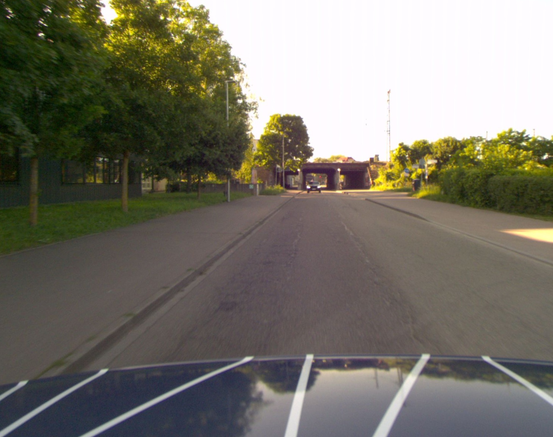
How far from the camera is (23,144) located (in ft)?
25.0

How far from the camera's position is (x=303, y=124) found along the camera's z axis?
5284 cm

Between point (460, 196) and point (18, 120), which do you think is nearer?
point (18, 120)

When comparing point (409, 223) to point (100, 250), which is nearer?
point (100, 250)

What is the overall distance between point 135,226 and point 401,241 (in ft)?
28.6

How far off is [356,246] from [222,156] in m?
13.7

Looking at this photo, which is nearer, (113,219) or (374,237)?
(374,237)

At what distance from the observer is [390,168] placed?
6604 centimetres

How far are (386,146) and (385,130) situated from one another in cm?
365

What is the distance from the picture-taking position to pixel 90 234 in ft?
33.3

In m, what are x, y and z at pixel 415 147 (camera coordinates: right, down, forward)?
(27.37, -13.98, 63.94)

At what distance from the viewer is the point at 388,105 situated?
71.2m

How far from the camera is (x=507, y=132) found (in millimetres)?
63431

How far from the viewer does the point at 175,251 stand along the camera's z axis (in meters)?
8.29

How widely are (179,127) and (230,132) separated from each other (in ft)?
26.3

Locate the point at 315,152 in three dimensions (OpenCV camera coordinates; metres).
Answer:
(6.56, -10.90, 55.19)

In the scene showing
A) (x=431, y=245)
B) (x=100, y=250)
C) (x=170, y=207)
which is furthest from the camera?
(x=170, y=207)

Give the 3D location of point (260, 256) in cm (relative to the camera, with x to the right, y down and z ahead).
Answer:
(-34, 85, 810)

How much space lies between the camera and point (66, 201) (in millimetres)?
18744

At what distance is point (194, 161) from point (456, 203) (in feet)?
54.9

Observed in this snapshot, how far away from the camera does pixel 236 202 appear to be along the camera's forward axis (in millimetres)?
24913

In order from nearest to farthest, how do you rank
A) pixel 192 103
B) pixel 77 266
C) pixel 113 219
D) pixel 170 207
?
pixel 77 266
pixel 113 219
pixel 192 103
pixel 170 207

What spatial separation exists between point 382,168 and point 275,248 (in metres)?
55.0
